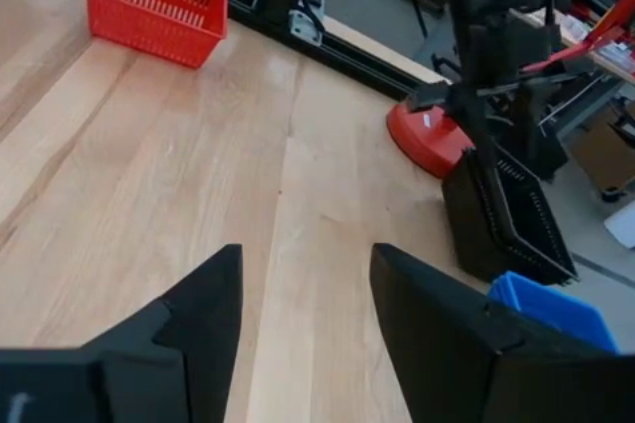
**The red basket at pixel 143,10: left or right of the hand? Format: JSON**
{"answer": "left"}

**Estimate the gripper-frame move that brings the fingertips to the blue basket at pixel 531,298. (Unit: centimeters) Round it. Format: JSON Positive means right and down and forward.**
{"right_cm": 23, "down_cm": 18, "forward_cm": 24}

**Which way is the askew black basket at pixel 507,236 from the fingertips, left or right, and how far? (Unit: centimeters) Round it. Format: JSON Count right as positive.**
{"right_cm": 23}

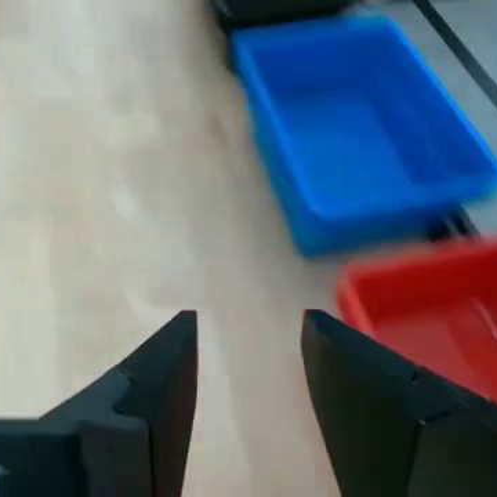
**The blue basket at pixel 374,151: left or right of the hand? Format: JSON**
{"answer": "right"}

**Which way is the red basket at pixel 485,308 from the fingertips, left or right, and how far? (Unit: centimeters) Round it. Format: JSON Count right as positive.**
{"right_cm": 15}

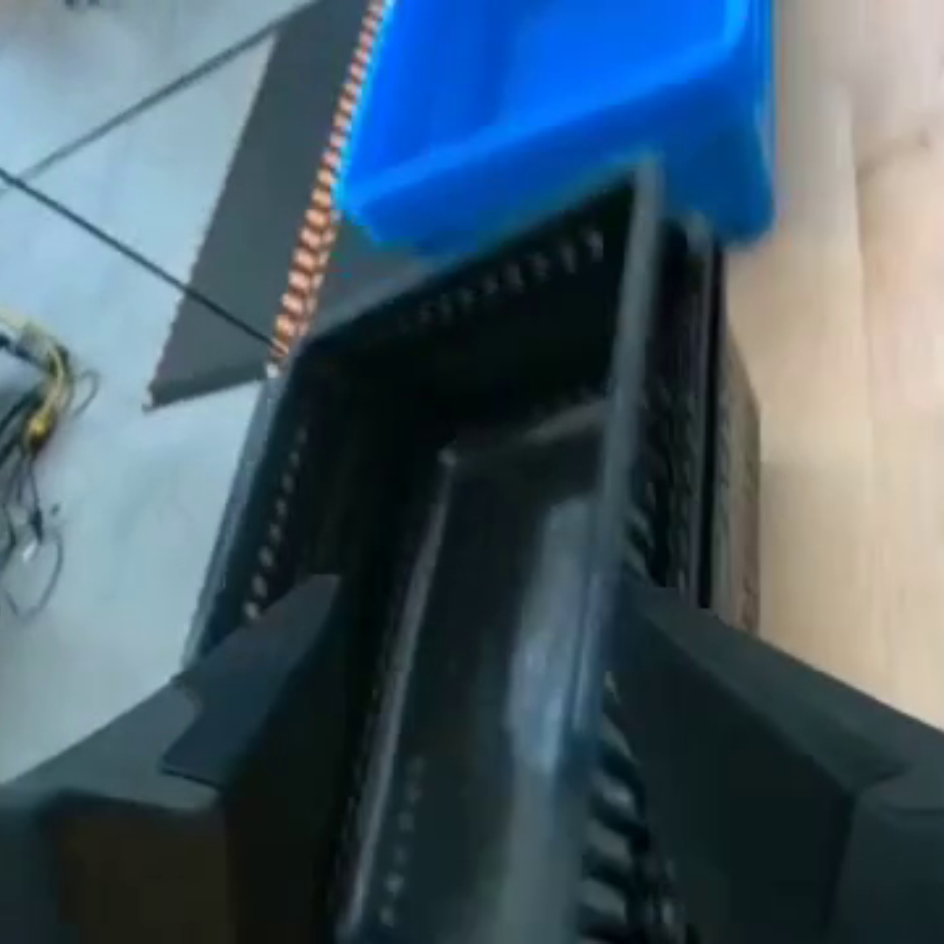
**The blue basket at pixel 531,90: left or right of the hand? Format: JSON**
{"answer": "right"}

